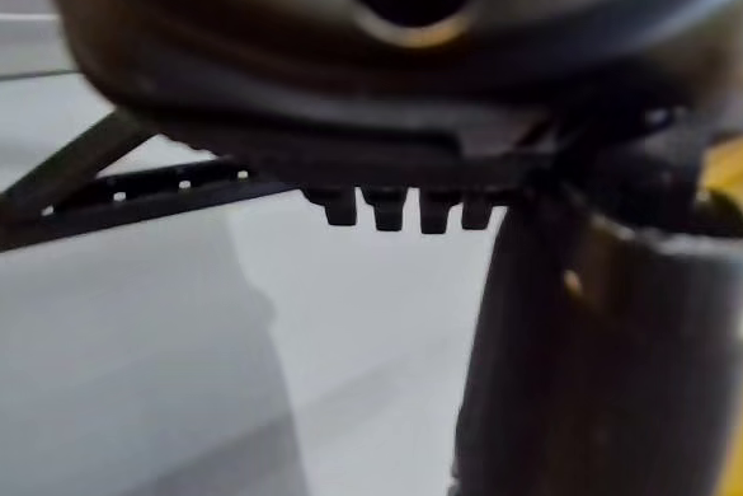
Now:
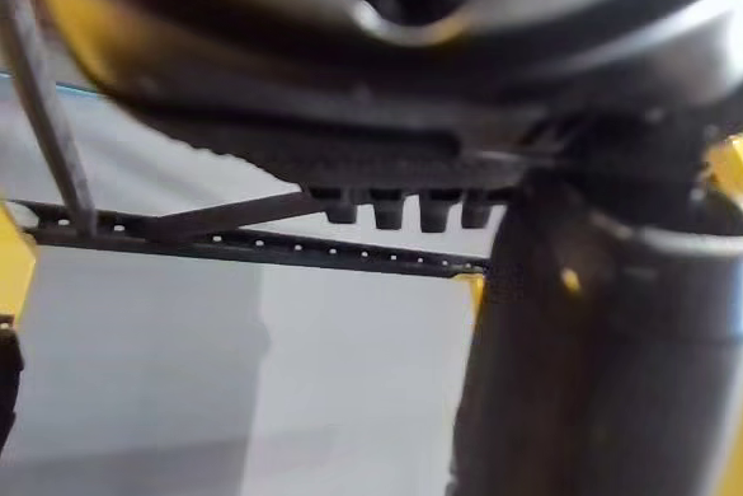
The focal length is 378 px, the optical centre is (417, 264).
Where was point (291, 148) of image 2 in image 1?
on the gripper
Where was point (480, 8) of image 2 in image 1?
moved
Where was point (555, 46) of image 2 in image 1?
on the gripper
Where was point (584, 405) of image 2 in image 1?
on the gripper
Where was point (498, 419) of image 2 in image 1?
on the gripper
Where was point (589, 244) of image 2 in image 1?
on the gripper
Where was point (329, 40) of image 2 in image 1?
on the gripper
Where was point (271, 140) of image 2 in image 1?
on the gripper
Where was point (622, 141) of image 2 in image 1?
on the gripper
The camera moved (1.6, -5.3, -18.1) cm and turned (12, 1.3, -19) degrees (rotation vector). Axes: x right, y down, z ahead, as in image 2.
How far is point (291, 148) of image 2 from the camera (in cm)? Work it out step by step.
Same point in image 1: it moves with the camera, so can't triangulate
Depth by eye ≈ 5.2 cm
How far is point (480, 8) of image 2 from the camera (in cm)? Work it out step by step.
Same point in image 1: it moved, so can't triangulate
Depth by eye ≈ 3.8 cm
